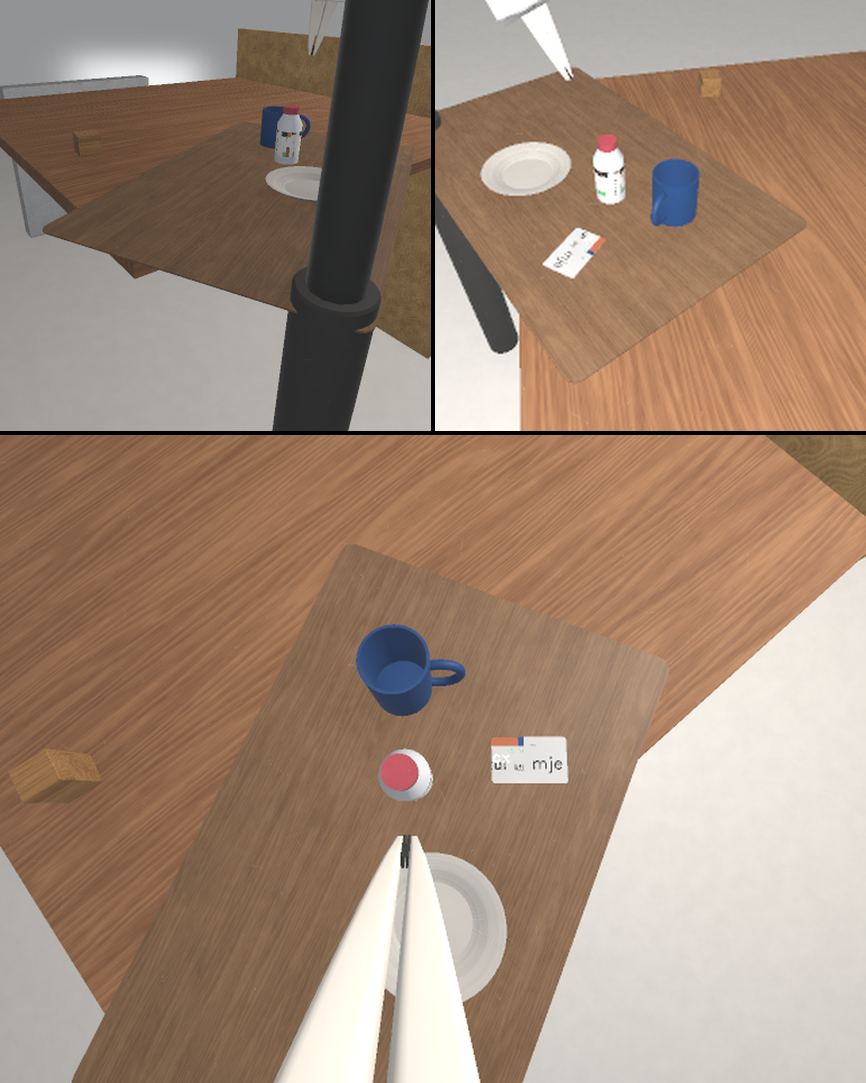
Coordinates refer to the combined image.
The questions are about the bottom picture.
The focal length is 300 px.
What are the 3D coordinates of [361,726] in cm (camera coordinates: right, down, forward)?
(-8.5, -3.8, 36.0)

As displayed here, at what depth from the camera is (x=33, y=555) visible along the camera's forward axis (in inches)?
15.97

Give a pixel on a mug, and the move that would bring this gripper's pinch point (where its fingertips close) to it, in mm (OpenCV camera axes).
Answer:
(400, 669), offset (-26, -147, 222)

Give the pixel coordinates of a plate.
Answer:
(464, 923)

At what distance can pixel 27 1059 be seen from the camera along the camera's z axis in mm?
1056

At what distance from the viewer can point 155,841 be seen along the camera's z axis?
0.35m

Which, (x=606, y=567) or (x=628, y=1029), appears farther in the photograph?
(x=628, y=1029)

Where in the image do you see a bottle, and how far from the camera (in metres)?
(405,775), 0.243 metres

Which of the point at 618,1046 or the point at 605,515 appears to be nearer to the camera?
the point at 605,515

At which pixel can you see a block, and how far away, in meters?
(55, 777), 0.323 meters

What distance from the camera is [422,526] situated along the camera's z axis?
393 mm

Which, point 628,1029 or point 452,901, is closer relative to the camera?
point 452,901

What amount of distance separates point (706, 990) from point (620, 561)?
139.4 centimetres

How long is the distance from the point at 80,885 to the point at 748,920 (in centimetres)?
170.1

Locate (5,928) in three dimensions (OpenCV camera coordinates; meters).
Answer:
(-1.577, 0.627, 1.115)

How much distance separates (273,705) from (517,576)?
343mm

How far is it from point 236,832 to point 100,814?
168mm

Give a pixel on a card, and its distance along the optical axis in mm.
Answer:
[530,761], 348 mm

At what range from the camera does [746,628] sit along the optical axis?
1.191ft

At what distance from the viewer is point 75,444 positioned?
42.6 centimetres

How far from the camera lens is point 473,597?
37.6 cm

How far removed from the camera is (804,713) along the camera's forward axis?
112.4 cm
